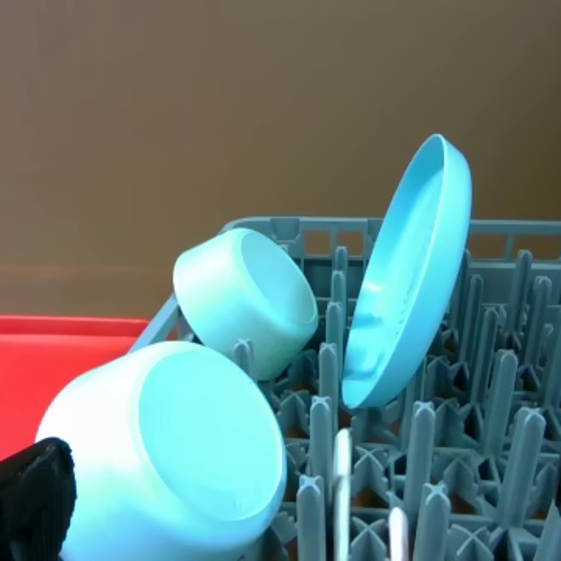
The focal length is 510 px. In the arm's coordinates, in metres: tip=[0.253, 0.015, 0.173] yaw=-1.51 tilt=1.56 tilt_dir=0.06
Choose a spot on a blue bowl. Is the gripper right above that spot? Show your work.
Blue bowl: pixel (172, 452)
Where the gripper would land: below the picture
Error right in the picture ≈ -0.060 m
Error up in the picture ≈ 0.087 m
Picture right, in the arm's axes = (cos(yaw), sin(yaw)) = (cos(-1.51), sin(-1.51)) = (0.061, -0.998)
Picture up, in the arm's axes = (-sin(yaw), cos(yaw)) = (0.998, 0.061)
Move = error right * picture right + error up * picture up = -0.060 * (0.061, -0.998) + 0.087 * (0.998, 0.061) = (0.083, 0.065) m
New position = tip + move = (0.253, 0.015) + (0.083, 0.065) = (0.336, 0.080) m
Distance to move = sqrt(0.083^2 + 0.065^2) = 0.105 m
Lined up (within 0.02 m)? 0.105 >= 0.02, so no
